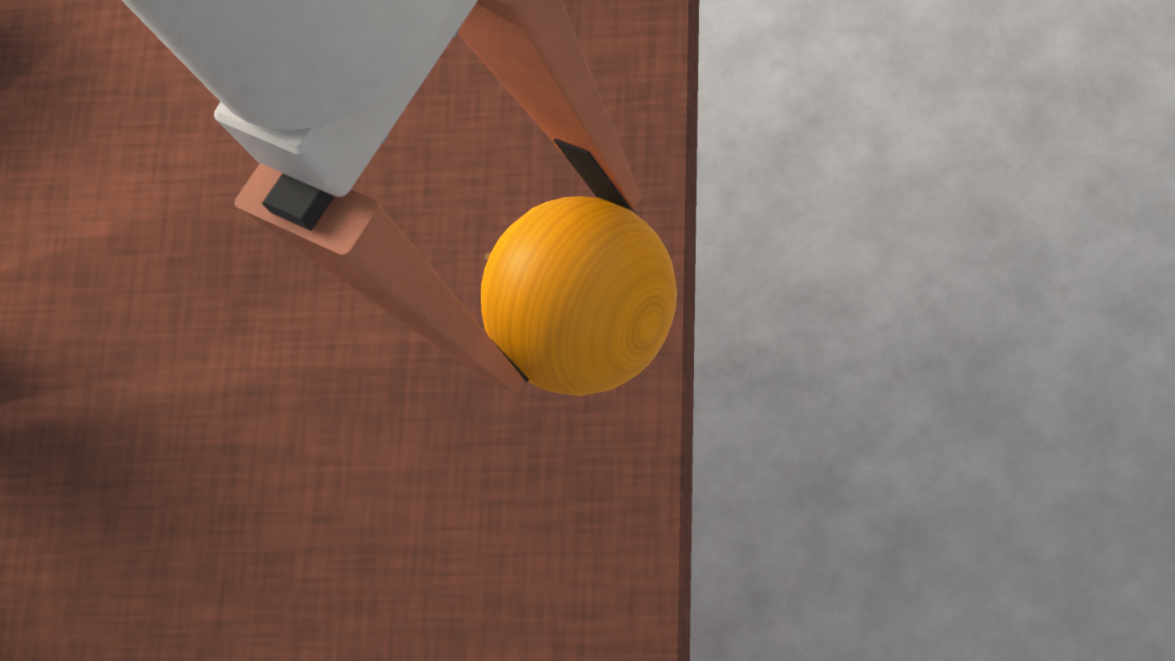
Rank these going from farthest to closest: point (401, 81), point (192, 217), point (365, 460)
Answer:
point (192, 217) → point (365, 460) → point (401, 81)

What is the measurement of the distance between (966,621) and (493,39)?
1.212m

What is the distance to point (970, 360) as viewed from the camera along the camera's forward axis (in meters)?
1.807

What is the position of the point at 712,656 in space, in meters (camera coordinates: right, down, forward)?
(0.100, 0.263, 1.746)

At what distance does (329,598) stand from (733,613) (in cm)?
84.2

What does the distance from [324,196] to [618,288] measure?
0.113 metres

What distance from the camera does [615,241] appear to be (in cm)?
64.1

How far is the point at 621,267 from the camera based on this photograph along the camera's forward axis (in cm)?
63.9

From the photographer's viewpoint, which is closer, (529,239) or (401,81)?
(401,81)

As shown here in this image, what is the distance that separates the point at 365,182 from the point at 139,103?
12.8 cm

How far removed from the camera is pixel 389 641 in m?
0.943

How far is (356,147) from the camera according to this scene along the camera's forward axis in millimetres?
545

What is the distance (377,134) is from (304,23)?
0.058 m

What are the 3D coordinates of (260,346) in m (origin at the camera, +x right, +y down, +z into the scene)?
(-0.152, 0.007, 1.008)

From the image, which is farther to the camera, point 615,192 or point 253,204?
point 615,192

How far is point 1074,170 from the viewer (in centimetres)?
185.7

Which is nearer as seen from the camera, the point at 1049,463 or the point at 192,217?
the point at 192,217

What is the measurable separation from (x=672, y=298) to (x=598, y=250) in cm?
3.3

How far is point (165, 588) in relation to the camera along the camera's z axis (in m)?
0.969

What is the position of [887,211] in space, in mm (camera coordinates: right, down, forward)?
(259, -103, 1870)

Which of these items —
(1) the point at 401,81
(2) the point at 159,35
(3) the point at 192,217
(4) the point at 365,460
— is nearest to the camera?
(2) the point at 159,35

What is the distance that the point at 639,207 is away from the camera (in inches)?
39.52

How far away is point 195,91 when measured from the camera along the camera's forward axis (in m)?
1.067
